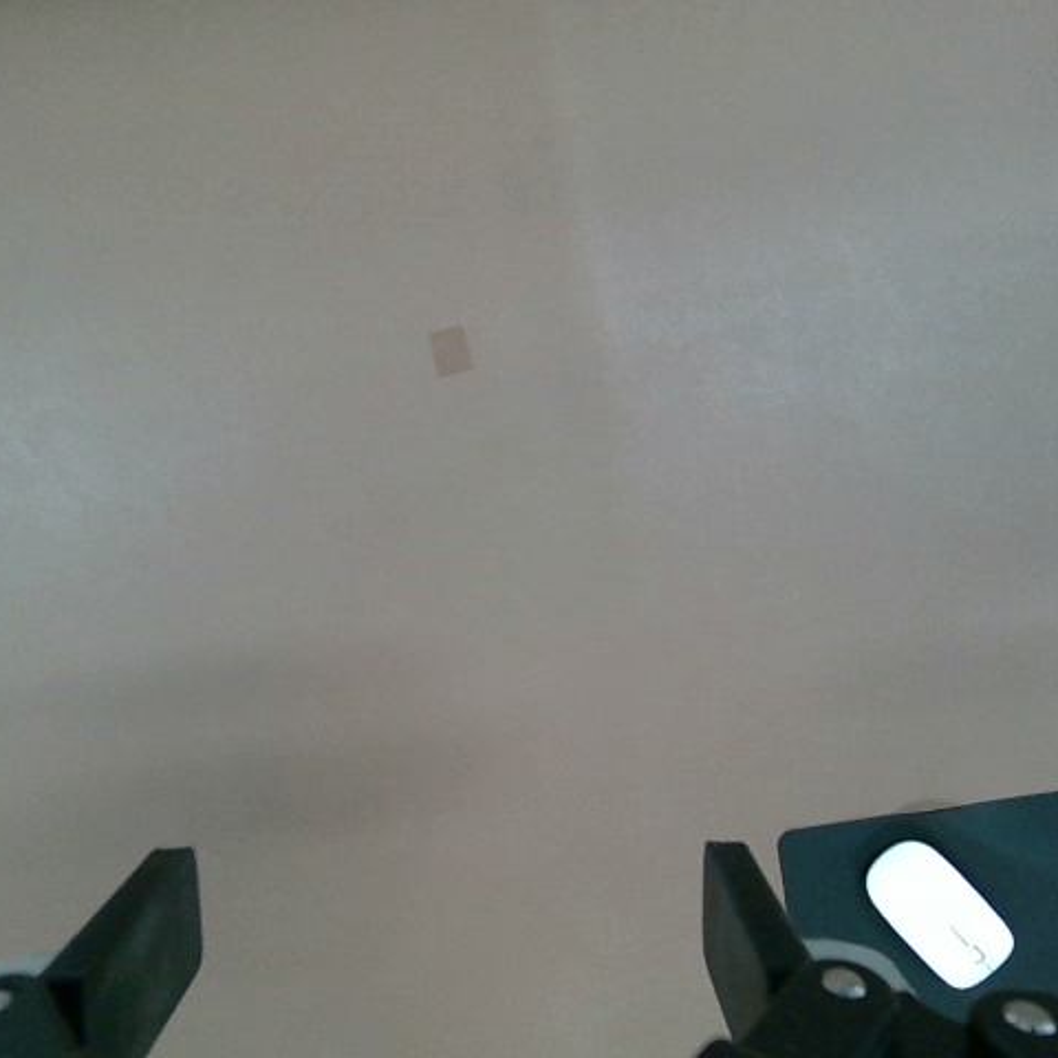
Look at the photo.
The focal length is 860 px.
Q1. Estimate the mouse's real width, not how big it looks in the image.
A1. The estimated width of the mouse is 5.6 centimeters.

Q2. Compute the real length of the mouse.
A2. Judging from the image, the mouse is about 10.6 centimeters long.

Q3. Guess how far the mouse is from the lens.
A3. The camera depth at the mouse is 56.4 centimeters.

